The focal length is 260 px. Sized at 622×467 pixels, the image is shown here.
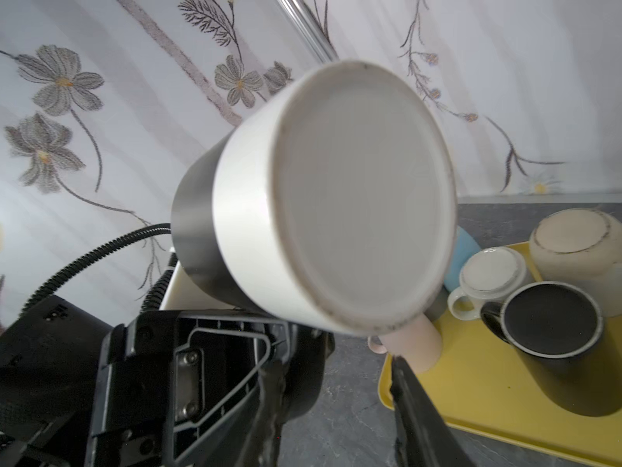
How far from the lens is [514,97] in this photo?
0.398m

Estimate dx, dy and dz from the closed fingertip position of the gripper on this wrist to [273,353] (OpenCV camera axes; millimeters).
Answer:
(-25, 2, 24)

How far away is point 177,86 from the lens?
555mm

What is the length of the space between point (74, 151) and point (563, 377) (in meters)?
0.759

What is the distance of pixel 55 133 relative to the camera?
50.5 centimetres

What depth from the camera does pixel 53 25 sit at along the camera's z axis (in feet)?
1.603

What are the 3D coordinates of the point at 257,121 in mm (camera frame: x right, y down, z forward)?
(-13, -26, 65)

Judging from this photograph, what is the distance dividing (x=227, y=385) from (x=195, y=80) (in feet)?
1.941

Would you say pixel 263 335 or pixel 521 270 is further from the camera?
pixel 521 270

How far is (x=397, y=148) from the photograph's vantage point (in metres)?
0.072

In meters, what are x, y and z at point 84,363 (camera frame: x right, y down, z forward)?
(-0.140, 0.076, 0.184)

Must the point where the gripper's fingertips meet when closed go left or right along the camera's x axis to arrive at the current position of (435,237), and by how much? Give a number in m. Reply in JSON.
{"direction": "right", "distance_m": 0.029}

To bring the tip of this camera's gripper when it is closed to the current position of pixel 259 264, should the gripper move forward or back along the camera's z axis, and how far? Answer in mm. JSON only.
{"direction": "back", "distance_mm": 32}

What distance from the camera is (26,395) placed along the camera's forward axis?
0.169 m

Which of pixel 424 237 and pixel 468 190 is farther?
pixel 468 190

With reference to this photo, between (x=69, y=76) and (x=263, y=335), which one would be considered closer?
(x=263, y=335)

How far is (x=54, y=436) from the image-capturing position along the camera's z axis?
182 mm

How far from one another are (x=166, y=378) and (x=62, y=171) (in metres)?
0.544

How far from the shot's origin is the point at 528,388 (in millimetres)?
284

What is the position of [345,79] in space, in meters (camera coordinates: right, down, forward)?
(0.009, -0.035, 0.062)

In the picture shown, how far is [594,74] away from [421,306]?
472 millimetres

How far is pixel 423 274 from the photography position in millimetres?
74

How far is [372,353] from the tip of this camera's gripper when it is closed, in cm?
44.0

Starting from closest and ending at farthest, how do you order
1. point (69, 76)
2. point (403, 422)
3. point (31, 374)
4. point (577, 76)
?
point (403, 422)
point (31, 374)
point (577, 76)
point (69, 76)

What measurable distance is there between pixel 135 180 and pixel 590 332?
695 millimetres

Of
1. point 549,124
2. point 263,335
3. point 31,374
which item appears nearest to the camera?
point 263,335

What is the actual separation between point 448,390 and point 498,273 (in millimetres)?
164
